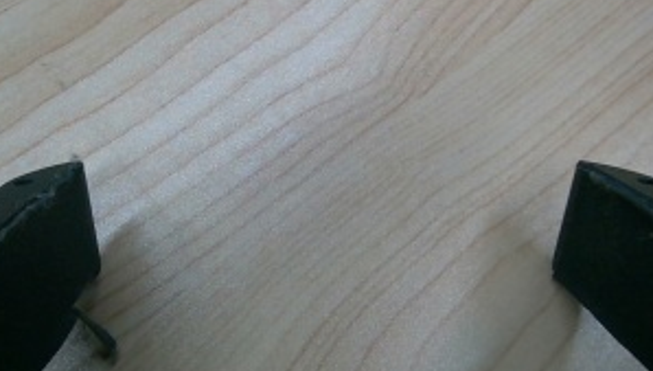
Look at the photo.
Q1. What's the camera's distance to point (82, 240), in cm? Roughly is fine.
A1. 8 centimetres

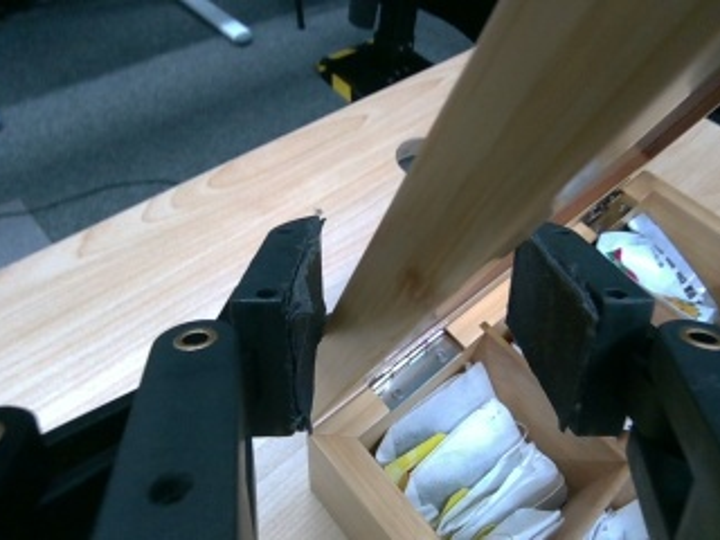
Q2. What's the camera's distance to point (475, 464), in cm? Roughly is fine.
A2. 19 centimetres

